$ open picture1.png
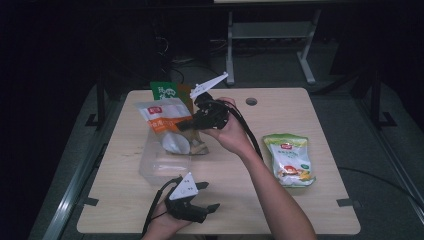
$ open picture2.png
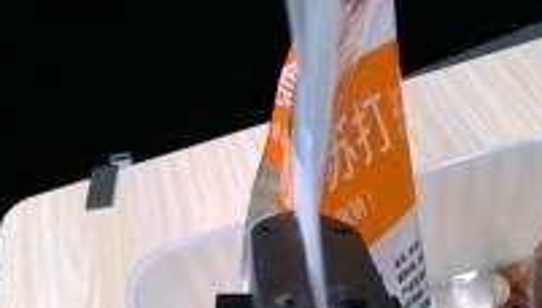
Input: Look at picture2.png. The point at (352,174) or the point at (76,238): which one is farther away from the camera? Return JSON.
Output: {"answer": "point at (76,238)"}
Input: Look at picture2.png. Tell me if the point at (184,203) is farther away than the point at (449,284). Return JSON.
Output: {"answer": true}
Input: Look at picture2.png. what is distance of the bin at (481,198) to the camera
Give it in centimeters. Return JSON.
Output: {"answer_cm": 32.0}
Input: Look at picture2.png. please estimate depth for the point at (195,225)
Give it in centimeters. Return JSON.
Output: {"answer_cm": 42.1}
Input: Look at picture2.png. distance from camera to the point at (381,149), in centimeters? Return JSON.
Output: {"answer_cm": 14.0}
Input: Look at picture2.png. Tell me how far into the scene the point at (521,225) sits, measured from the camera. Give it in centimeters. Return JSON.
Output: {"answer_cm": 33.7}
